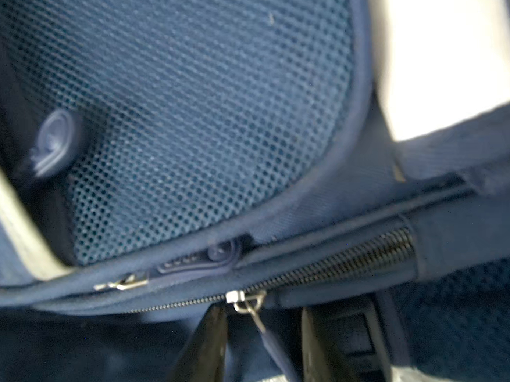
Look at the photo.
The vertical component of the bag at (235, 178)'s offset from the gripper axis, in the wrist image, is 5.9 centimetres up.
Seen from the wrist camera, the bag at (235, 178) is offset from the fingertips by 0.7 centimetres left.
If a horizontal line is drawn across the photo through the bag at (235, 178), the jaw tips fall below it.
